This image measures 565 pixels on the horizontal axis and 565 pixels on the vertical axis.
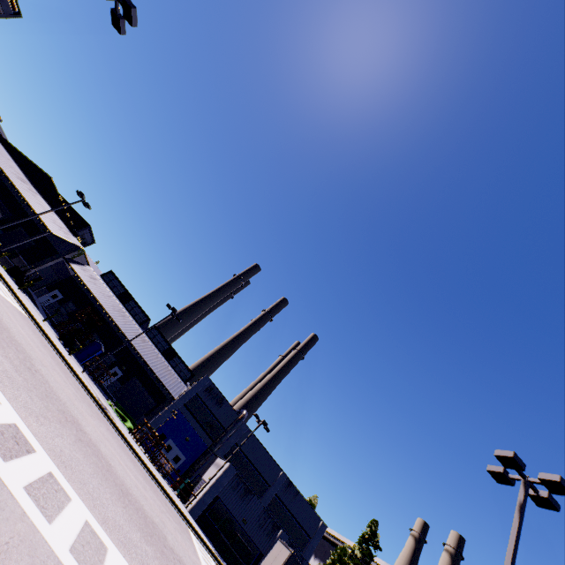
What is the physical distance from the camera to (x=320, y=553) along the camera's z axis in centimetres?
5881

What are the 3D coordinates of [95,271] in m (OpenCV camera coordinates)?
(-30.42, -1.80, 46.03)

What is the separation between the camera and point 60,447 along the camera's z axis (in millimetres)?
8352

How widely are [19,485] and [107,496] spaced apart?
5.21 metres

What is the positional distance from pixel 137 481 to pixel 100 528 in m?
10.4

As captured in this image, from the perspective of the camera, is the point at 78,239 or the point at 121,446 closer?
the point at 121,446

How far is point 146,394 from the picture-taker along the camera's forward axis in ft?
133

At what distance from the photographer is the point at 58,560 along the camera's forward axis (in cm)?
461

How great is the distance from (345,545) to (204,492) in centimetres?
4203

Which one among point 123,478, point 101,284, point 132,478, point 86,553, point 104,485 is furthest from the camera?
point 101,284

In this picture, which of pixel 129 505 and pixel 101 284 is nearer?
pixel 129 505

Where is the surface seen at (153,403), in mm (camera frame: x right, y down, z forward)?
(-18584, 17316, 40594)

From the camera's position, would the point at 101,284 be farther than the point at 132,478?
Yes

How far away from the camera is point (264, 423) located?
29781 mm

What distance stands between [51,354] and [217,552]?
21.2m

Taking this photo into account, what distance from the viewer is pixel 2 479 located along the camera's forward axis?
4.74 meters

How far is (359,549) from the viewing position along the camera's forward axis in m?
32.3

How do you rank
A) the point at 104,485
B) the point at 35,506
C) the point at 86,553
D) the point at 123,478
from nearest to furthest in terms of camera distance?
the point at 35,506
the point at 86,553
the point at 104,485
the point at 123,478

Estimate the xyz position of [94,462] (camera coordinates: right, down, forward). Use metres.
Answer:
(-6.97, 6.65, 10.45)

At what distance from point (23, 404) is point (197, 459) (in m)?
30.3

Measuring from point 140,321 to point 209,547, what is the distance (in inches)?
1338

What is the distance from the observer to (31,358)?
13.0 meters

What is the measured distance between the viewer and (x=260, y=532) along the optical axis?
26.8 meters
